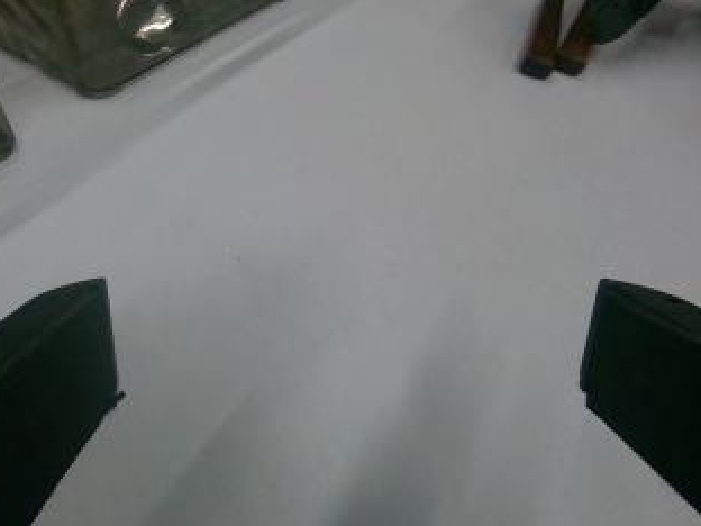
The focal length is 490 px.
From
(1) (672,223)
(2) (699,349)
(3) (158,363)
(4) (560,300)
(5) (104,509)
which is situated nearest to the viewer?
(2) (699,349)

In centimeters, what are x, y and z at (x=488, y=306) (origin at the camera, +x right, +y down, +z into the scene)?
(4.5, 1.5, 16.8)

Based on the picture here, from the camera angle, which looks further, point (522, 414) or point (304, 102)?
point (304, 102)

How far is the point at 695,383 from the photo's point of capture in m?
0.072

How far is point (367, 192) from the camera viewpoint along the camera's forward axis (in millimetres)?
192

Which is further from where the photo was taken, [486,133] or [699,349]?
[486,133]

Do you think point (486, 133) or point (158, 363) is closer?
point (158, 363)

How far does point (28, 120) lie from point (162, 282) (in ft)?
0.330

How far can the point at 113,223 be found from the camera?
16.0 centimetres

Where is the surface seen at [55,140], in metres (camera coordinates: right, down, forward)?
(-0.115, -0.048, 0.179)

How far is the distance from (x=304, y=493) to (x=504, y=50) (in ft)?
0.858

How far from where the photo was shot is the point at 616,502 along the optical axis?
135 mm

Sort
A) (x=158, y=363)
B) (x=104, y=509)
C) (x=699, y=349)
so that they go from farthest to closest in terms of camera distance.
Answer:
1. (x=158, y=363)
2. (x=104, y=509)
3. (x=699, y=349)

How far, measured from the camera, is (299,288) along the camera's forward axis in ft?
0.517

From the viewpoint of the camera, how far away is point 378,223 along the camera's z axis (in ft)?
0.597

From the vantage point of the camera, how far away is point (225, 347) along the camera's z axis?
0.140 metres

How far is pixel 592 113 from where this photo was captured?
0.844 ft

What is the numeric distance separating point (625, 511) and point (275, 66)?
22.0 cm

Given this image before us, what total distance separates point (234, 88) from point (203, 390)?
14.6cm

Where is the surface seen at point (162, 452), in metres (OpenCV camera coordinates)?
(-0.047, 0.048, 0.119)

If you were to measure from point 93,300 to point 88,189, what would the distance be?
110 millimetres

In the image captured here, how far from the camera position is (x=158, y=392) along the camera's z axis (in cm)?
12.8
